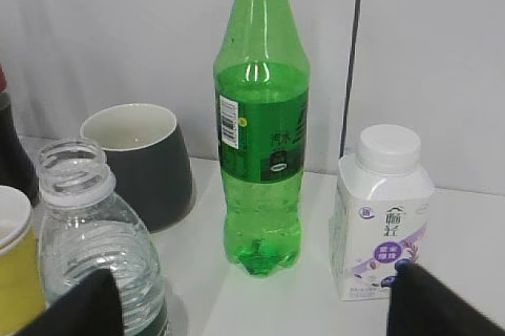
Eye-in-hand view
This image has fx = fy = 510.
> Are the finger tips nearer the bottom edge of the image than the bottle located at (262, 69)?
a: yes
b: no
a
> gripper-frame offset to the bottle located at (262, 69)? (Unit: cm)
right by 0.7 cm, up by 1.8 cm and forward by 20.7 cm
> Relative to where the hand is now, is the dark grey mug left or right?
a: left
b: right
a
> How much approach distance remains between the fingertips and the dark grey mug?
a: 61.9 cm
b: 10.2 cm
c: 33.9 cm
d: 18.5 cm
c
